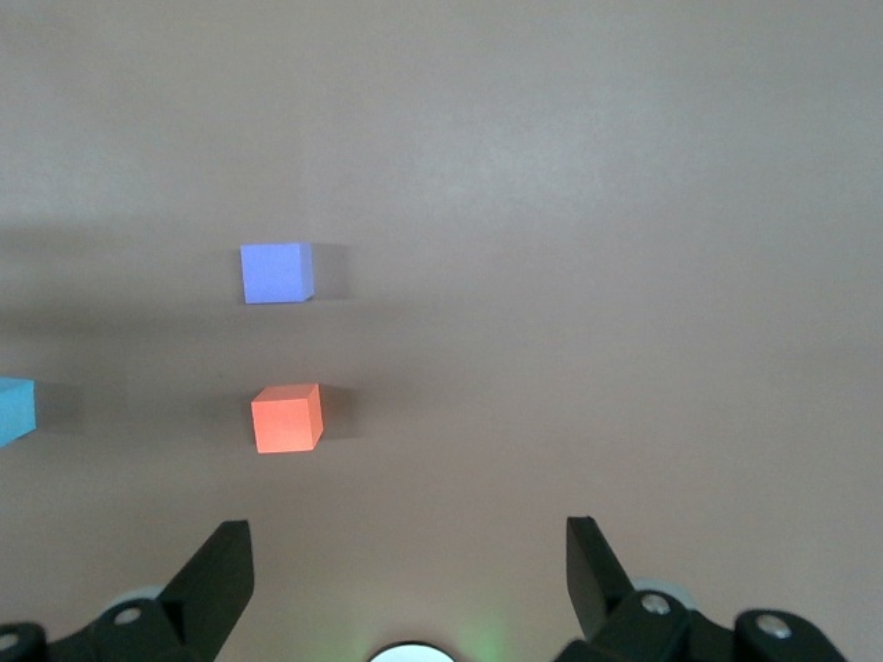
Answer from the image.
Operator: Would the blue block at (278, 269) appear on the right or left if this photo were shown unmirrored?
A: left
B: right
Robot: A: left
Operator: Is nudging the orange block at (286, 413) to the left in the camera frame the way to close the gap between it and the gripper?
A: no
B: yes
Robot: A: no
